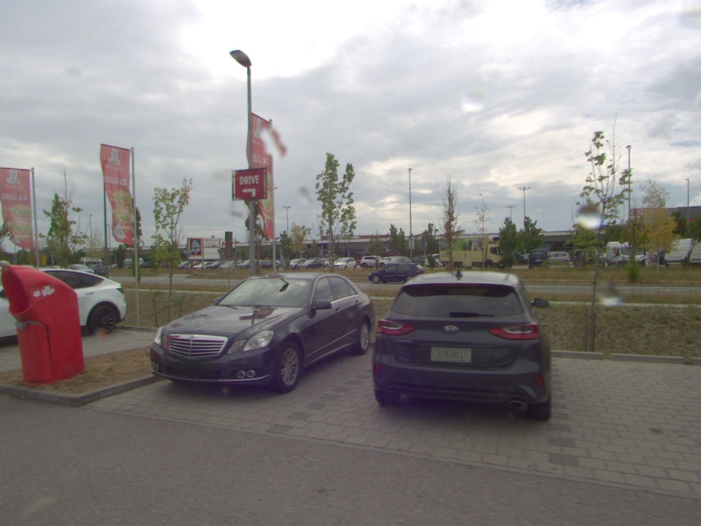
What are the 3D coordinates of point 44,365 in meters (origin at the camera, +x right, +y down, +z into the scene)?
(-3.88, 1.24, 5.77)

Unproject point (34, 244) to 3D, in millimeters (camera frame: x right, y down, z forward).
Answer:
(-16114, -915, 23322)

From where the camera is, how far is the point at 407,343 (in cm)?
450

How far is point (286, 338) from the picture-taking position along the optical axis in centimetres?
561

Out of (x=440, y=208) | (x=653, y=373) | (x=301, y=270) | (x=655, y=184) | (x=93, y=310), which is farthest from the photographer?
(x=301, y=270)

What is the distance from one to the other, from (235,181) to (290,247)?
130 feet

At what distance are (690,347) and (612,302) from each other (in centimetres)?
543

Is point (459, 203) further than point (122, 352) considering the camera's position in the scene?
Yes

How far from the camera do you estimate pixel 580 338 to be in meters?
13.8

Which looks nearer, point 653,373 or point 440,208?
point 653,373

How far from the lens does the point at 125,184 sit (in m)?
19.7

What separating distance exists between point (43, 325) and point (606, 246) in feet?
40.9

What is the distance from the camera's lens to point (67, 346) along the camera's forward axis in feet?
19.7

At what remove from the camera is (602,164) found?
12334mm

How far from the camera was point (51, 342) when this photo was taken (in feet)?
19.2

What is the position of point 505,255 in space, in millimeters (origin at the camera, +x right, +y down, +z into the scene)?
(15184, -687, 46333)

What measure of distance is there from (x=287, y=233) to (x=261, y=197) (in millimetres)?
49340

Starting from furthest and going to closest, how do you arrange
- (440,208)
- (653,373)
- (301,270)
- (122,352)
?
(301,270) > (440,208) > (122,352) > (653,373)

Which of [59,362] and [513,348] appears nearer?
[513,348]

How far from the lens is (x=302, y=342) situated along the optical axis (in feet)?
20.5

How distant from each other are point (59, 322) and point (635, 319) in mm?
14700

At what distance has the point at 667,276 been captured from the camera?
113 ft

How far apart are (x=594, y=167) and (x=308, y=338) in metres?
9.28
